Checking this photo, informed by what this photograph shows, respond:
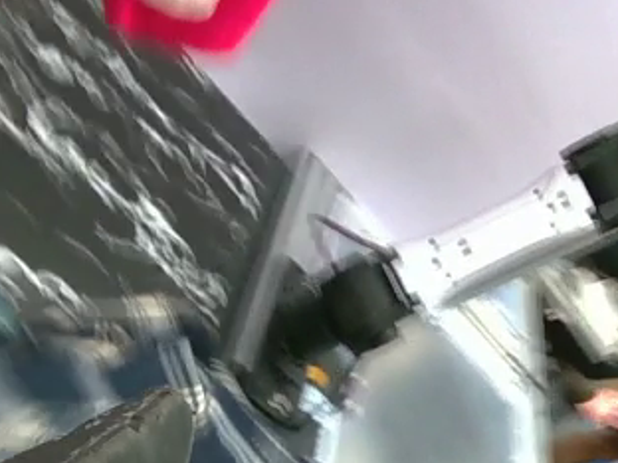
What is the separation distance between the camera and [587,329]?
5.219ft

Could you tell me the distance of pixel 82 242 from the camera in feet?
2.125

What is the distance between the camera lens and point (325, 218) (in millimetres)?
965

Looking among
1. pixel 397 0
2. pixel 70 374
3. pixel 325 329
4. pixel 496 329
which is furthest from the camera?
pixel 496 329

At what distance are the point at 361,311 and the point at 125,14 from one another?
304 millimetres

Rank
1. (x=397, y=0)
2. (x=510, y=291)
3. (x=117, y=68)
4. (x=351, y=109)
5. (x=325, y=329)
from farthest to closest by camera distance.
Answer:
(x=510, y=291)
(x=351, y=109)
(x=397, y=0)
(x=117, y=68)
(x=325, y=329)

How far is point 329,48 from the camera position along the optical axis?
0.916 meters

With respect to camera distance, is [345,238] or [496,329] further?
[496,329]

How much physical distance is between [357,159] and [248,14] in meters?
0.488

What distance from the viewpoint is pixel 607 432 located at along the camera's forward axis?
2.234m

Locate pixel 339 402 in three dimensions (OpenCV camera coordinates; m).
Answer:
(0.032, 0.180, 0.804)

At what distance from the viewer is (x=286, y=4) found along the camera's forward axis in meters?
0.892

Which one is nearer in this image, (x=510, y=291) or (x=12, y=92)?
(x=12, y=92)

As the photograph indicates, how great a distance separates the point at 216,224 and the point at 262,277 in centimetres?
6.9

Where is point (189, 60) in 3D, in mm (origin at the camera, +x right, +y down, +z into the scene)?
(-127, -185, 898)

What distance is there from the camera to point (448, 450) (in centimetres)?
93.8

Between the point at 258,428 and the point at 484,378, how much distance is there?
66.4 centimetres

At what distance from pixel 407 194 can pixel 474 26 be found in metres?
0.249

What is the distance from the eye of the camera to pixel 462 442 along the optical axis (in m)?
0.976

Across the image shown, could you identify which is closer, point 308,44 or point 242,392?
point 242,392

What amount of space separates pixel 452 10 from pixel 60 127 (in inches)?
16.82

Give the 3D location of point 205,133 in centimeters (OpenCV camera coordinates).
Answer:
(-10.6, -10.1, 85.5)

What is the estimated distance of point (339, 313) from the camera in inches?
27.53
